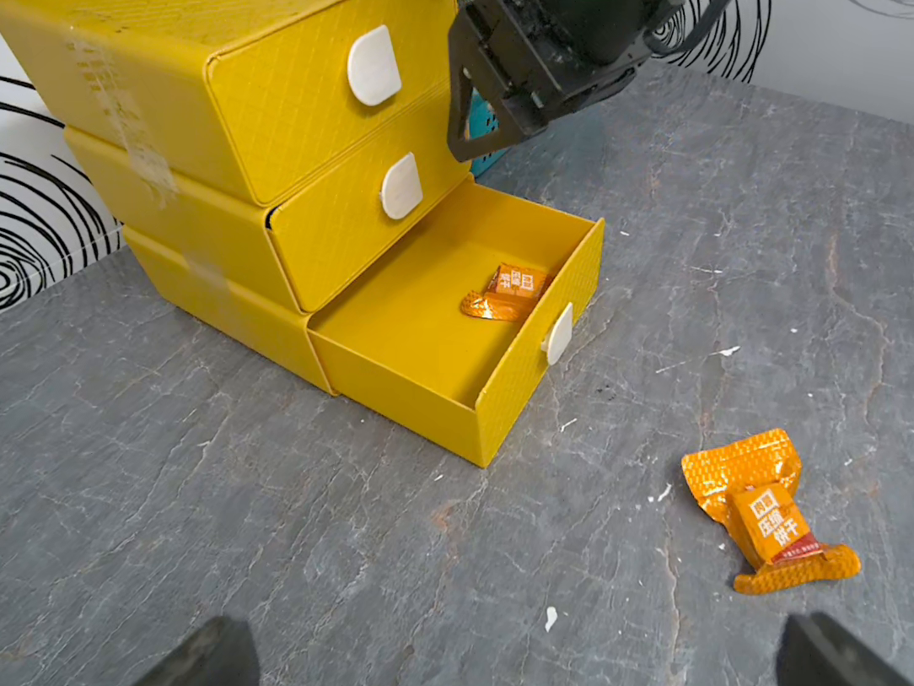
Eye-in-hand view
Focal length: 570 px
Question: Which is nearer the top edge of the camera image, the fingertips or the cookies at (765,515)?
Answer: The cookies at (765,515) is closer to the top edge than the fingertips.

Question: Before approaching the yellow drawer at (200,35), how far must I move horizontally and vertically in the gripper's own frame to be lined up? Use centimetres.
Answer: You'd move 15 centimetres left and 8 centimetres up.

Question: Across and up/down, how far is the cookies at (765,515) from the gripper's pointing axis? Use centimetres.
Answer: It's 14 centimetres right and 14 centimetres down in the gripper's frame.

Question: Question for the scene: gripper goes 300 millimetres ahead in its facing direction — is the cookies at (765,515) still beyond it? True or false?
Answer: False.

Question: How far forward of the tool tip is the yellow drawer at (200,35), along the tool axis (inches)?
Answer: The yellow drawer at (200,35) is 10 inches ahead.

